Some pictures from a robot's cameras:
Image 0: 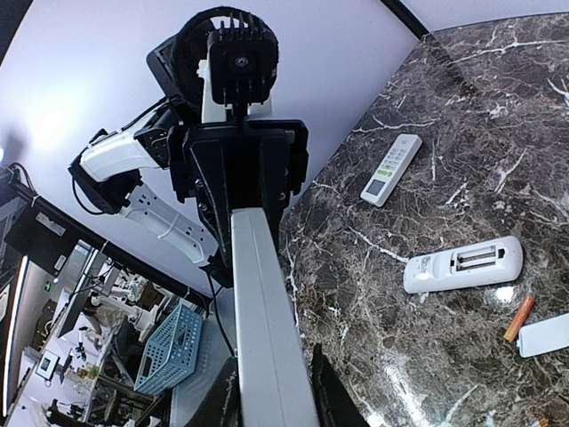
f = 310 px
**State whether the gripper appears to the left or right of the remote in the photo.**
left

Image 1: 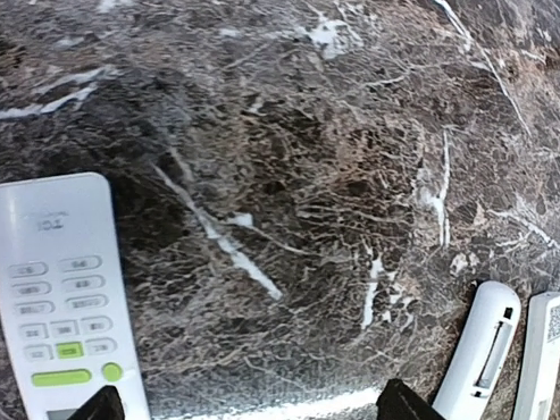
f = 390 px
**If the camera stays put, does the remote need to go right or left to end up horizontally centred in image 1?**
right

